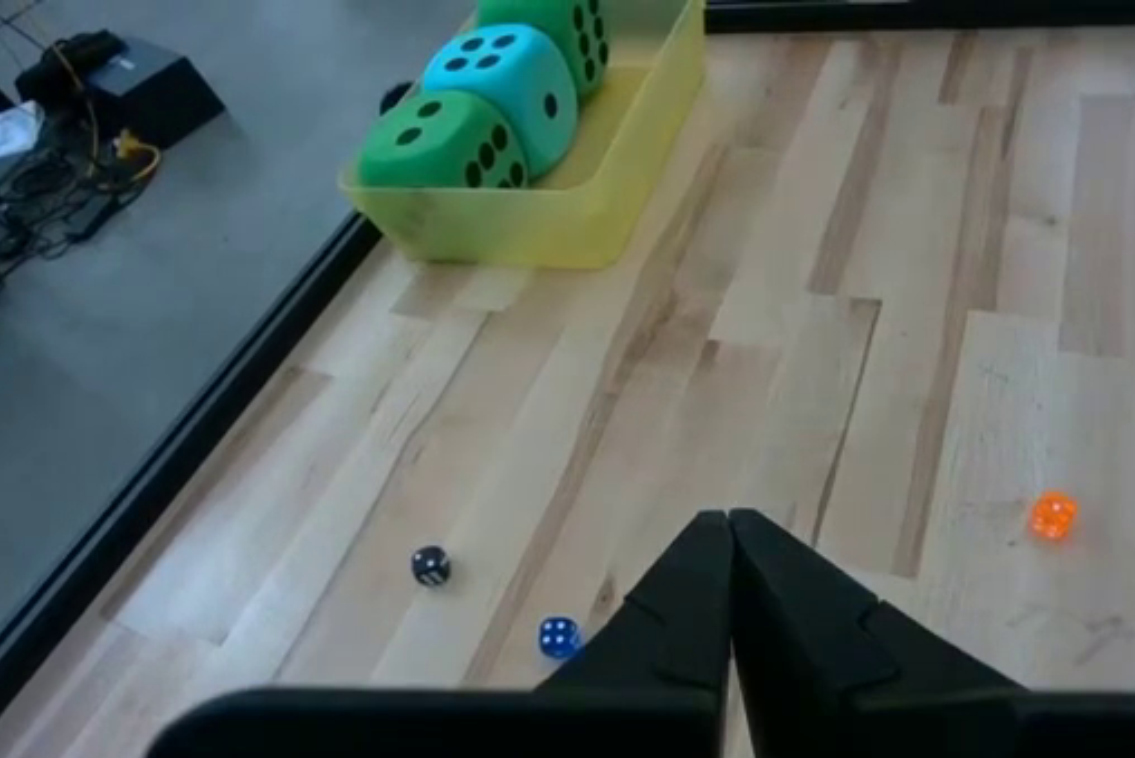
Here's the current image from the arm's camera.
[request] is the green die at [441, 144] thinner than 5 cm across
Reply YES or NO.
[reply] NO.
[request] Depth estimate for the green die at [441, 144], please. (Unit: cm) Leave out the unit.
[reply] 43.1
